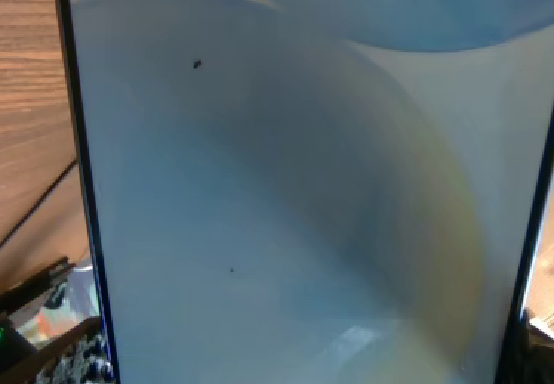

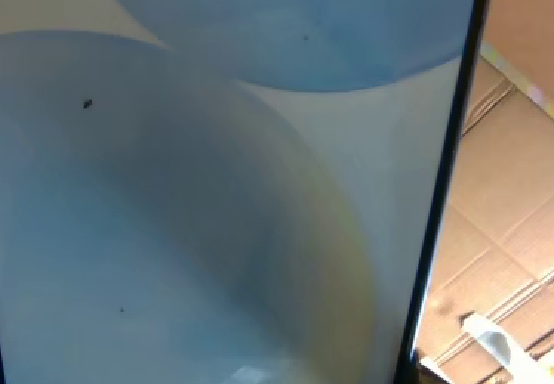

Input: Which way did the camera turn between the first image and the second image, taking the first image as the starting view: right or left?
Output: right
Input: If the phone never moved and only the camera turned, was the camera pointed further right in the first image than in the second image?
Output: no
